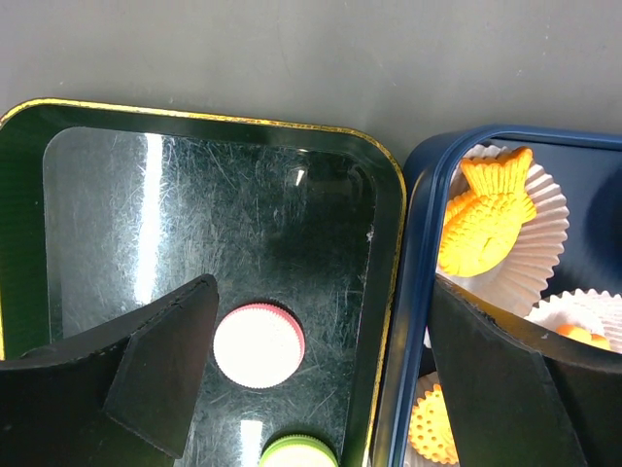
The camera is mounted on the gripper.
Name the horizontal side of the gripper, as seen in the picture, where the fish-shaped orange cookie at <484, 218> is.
right
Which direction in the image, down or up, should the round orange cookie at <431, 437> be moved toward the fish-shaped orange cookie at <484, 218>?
up
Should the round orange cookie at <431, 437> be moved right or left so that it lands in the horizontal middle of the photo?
left
